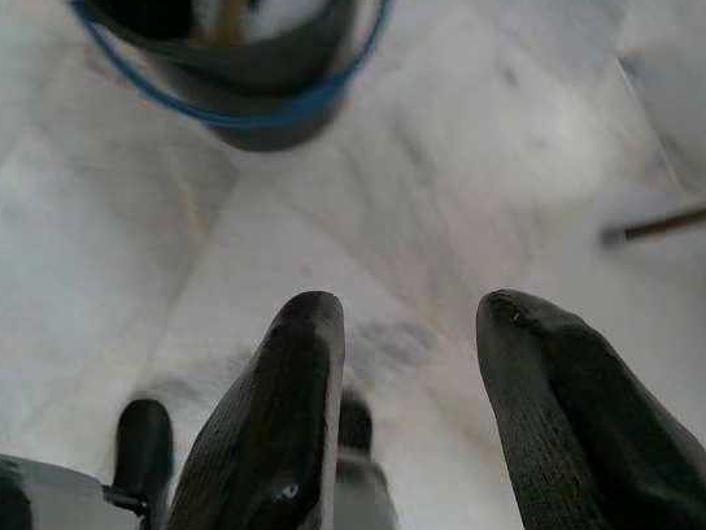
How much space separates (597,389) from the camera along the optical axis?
65mm

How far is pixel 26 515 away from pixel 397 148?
21.71 inches

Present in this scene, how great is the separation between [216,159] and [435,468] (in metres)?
0.482

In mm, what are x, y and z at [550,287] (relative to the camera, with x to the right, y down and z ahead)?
(253, 29, 686)

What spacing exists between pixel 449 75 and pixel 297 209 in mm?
270

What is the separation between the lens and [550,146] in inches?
27.73

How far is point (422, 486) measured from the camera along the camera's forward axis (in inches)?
25.60

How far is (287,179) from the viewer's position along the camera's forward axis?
686 mm

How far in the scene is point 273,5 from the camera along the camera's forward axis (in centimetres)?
56.6

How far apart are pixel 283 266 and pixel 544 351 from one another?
0.616 meters

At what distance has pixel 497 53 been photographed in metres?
0.711

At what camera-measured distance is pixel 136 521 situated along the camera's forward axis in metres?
0.490

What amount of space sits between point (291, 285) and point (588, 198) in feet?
1.327

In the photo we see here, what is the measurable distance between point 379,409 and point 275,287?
7.96 inches

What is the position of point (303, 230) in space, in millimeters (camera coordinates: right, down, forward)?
(-66, -45, 681)

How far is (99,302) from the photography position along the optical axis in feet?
2.185

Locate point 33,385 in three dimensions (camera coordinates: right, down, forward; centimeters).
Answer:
(-41.1, 15.4, 65.7)

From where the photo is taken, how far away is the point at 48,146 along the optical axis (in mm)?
683
